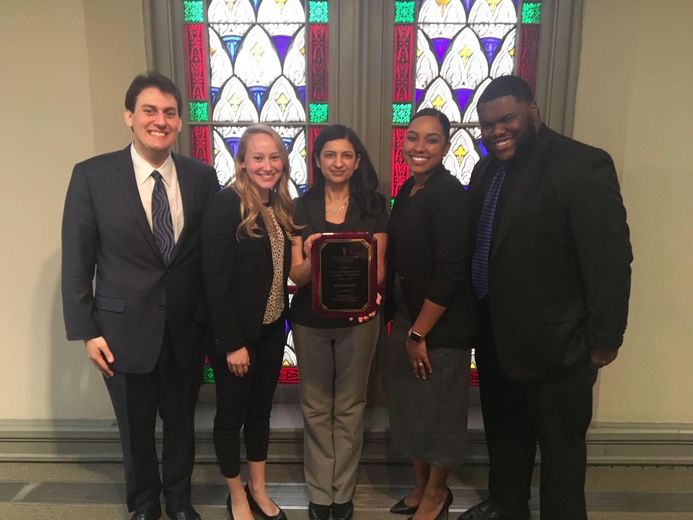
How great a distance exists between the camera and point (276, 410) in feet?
8.13

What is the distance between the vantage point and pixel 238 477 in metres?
1.84

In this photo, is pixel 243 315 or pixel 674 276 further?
pixel 674 276

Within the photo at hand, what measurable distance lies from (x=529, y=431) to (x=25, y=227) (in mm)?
2518

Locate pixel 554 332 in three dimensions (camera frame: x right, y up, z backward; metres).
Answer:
(0.70, -0.25, -1.51)

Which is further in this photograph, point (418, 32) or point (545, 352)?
point (418, 32)

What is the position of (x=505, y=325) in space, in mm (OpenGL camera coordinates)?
(562, -231, -1577)

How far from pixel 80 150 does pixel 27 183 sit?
0.31m

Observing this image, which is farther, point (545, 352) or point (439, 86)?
point (439, 86)

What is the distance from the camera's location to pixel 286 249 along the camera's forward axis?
5.60 ft

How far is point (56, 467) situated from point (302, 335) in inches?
64.7

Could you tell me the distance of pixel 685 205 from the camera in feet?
7.02

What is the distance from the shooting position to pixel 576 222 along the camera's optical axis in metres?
1.42

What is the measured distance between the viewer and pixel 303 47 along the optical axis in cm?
224

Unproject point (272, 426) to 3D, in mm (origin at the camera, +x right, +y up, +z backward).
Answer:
(-391, -873, -2338)

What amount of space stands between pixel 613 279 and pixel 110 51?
2307 mm

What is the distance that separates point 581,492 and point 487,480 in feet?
2.23

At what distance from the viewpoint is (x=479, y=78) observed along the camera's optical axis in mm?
2271

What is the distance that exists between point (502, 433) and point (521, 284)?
734mm

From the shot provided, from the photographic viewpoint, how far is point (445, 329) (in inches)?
64.9

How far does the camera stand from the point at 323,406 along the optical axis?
1.84m
